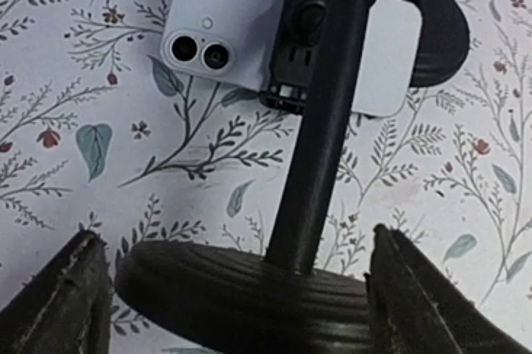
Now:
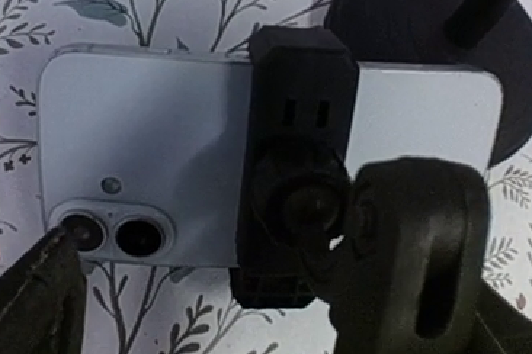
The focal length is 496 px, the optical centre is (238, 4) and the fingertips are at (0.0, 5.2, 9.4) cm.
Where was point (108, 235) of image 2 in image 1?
[199, 52]
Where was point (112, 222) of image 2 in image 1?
[203, 44]
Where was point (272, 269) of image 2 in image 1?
[288, 77]
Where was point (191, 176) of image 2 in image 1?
[250, 29]
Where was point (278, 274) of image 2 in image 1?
[292, 81]
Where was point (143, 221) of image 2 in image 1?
[220, 45]
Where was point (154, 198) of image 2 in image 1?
[229, 35]
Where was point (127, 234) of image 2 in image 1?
[210, 53]
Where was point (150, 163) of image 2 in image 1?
[231, 15]
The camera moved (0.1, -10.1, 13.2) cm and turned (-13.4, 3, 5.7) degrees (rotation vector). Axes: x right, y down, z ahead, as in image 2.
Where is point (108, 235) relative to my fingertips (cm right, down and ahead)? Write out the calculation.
Same point in image 1: (199, 52)
Lens distortion: too large to triangulate
Estimated depth ≈ 12.6 cm
Right of the camera ≈ -3.7 cm
Down from the camera ≈ 6.5 cm
From the fingertips = (right, down, depth) - fingertips = (-3.7, 6.5, 12.6) - (0.0, 5.2, 9.4) = (-3.7, 1.3, 3.2) cm
Would the fingertips close on that exact spot? no
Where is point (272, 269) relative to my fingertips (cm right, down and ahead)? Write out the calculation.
Same point in image 1: (288, 77)
Lens distortion: too large to triangulate
Estimated depth ≈ 12.4 cm
Right of the camera ≈ 0.9 cm
Down from the camera ≈ 7.3 cm
From the fingertips = (right, down, depth) - fingertips = (0.9, 7.3, 12.4) - (0.0, 5.2, 9.4) = (0.9, 2.1, 3.0) cm
Would the fingertips close on that exact spot? no
